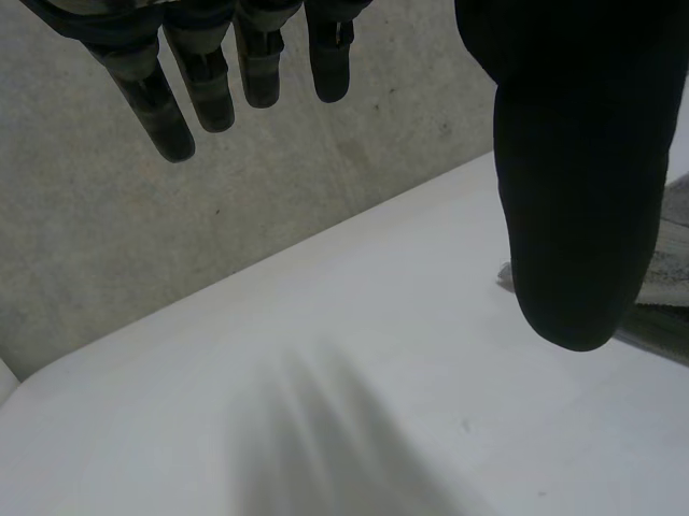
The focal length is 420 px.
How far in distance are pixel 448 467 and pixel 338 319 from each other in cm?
20.4

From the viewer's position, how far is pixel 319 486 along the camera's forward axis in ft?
0.71

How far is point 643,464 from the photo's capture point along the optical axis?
16.1 centimetres

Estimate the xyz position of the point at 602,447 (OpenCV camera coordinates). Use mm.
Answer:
(107, 77, 174)

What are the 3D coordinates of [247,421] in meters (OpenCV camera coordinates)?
(-0.069, 0.113, 0.295)

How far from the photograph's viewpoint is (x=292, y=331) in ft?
1.31

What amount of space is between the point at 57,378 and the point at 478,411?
1.814 feet

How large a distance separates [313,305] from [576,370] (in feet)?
0.88

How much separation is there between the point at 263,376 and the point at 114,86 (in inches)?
18.73

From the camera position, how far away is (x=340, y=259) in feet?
1.77

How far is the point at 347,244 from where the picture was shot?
1.926 ft

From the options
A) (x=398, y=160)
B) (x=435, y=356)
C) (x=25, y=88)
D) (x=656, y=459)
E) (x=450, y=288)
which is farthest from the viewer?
(x=398, y=160)

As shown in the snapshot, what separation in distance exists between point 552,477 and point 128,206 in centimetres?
61.7

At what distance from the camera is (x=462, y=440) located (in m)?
0.21

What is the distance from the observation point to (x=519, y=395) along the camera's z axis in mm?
218

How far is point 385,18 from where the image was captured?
0.68 m

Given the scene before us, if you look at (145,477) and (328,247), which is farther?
(328,247)

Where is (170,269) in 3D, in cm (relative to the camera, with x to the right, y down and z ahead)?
(-26.8, 1.2, 64.7)

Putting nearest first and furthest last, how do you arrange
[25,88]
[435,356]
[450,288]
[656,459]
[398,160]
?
[656,459] → [435,356] → [450,288] → [25,88] → [398,160]

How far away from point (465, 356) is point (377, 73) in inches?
22.23

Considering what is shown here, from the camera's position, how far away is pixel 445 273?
1.271 feet

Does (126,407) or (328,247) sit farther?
(328,247)

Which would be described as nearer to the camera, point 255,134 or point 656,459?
point 656,459
